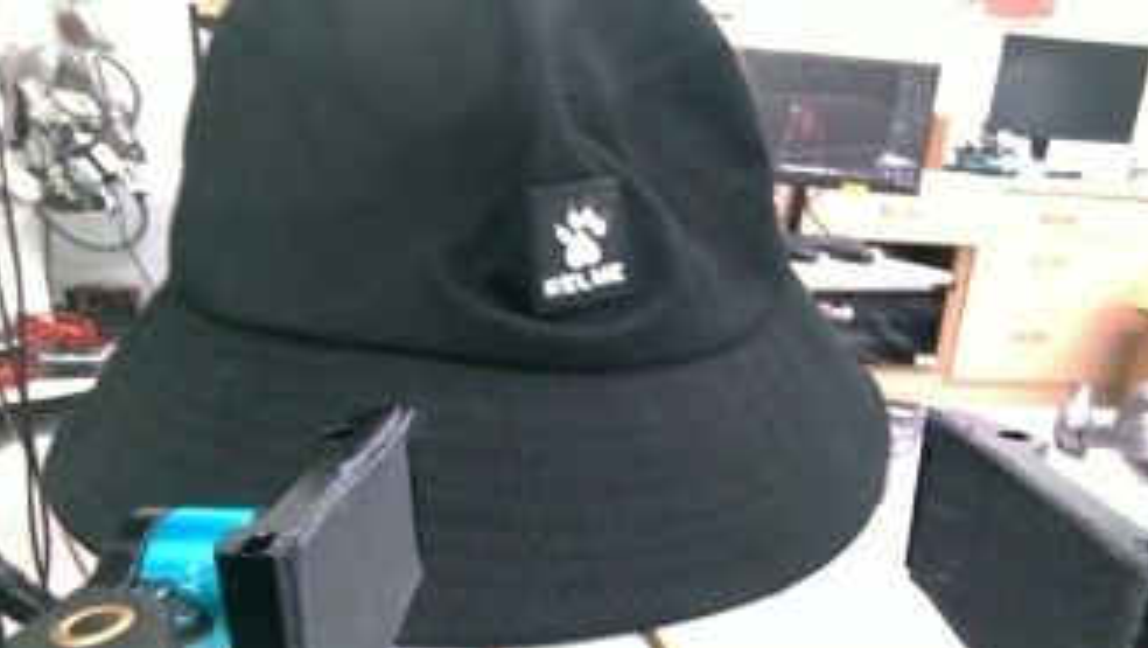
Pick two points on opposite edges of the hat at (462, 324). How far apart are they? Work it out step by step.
Real span ≈ 22.6 cm
Opposite edges: (138, 324), (827, 324)
Apparent span = 827 - 138 = 689 px
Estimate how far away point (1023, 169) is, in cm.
286.9
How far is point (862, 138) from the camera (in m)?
1.87
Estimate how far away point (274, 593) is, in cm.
6.9
